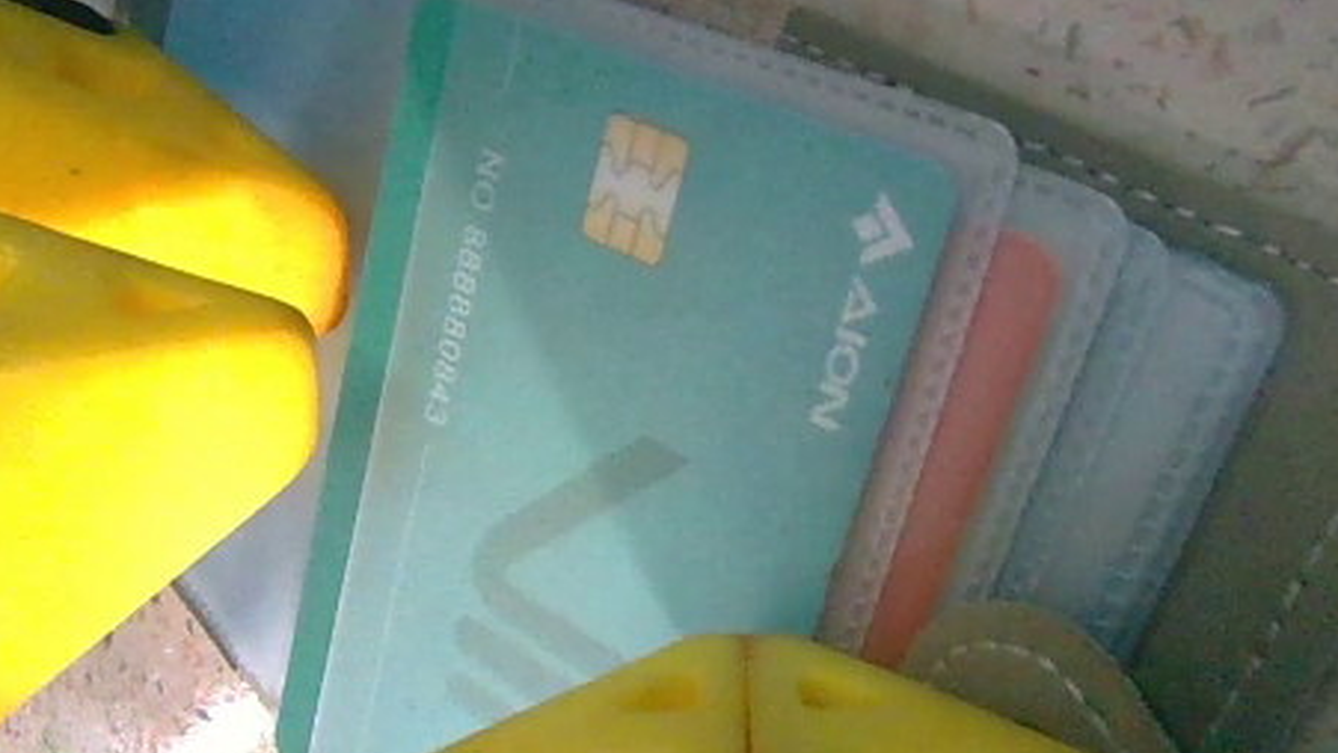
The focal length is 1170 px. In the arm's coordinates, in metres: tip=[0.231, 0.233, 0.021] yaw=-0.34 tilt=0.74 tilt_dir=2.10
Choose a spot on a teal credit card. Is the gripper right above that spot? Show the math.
Teal credit card: pixel (648, 277)
Where the gripper would land: (833, 653)
Error right in the image ~ -0.008 m
Error up in the image ~ 0.033 m
Image right, in the arm's axes = (cos(yaw), sin(yaw)) = (cos(-0.34), sin(-0.34)) = (0.943, -0.333)
Image up, in the arm's axes = (-sin(yaw), cos(yaw)) = (0.333, 0.943)
Move = error right * image right + error up * image up = -0.008 * (0.943, -0.333) + 0.033 * (0.333, 0.943) = (0.003, 0.034) m
Goal = tip + move = (0.231, 0.233) + (0.003, 0.034) = (0.234, 0.267) m
Length of the move = sqrt(0.003**2 + 0.034**2) = 0.034 m
Lined up (within 0.02 m)? 0.034 >= 0.02, so no
